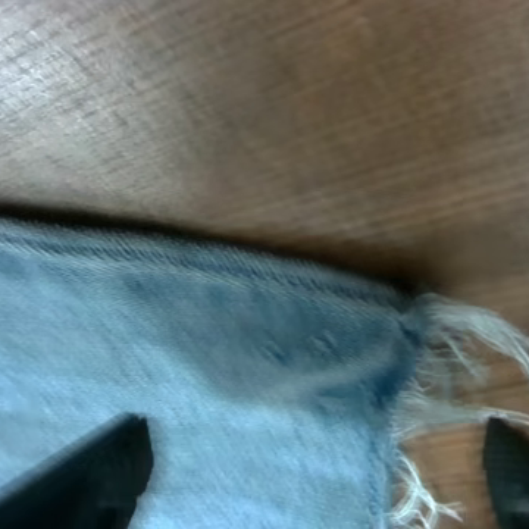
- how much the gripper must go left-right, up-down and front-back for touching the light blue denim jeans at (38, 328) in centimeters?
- 6.1 centimeters left, 1.5 centimeters up, 1.6 centimeters forward
